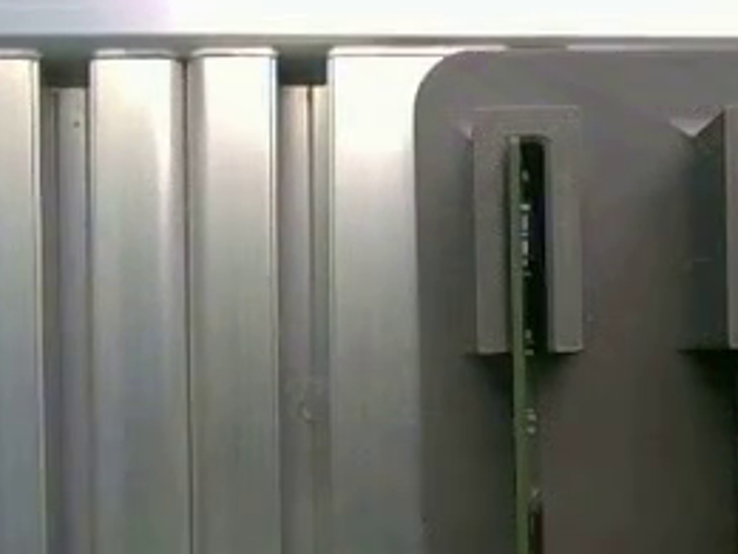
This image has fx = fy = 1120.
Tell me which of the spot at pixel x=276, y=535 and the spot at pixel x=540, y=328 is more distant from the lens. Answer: spot at pixel x=276, y=535
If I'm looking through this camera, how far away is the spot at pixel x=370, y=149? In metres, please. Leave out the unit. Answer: 0.190
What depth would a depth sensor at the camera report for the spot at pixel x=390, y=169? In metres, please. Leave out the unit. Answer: 0.190
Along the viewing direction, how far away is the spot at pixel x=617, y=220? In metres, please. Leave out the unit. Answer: 0.181
